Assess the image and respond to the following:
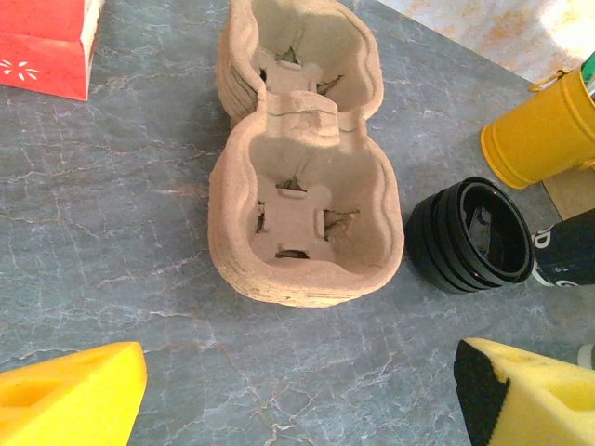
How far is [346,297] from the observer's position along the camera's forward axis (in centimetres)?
19.7

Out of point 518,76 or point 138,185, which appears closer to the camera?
point 138,185

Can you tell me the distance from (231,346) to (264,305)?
3.5 centimetres

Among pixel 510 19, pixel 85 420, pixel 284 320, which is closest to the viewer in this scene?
pixel 85 420

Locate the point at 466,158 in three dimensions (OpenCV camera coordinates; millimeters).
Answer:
(201, -76, 422)

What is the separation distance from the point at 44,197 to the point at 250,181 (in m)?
0.124

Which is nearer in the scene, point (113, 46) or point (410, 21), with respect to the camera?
point (113, 46)

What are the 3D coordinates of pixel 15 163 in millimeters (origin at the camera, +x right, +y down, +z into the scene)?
(-160, -34, 208)

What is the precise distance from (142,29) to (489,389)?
316 millimetres

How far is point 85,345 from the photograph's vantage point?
194 millimetres

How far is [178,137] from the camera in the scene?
261 mm

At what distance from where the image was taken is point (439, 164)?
0.393 meters

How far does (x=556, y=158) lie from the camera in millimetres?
392

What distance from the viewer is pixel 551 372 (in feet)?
0.231

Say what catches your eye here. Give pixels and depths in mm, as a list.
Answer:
- grey marbled table [121, 223]: 224 mm
- yellow cup [539, 135]: 390 mm
- red bag [46, 42]: 189 mm

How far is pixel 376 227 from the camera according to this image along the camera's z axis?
8.35 inches

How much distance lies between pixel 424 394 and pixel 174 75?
12.32 inches

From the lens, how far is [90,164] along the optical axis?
0.744 ft
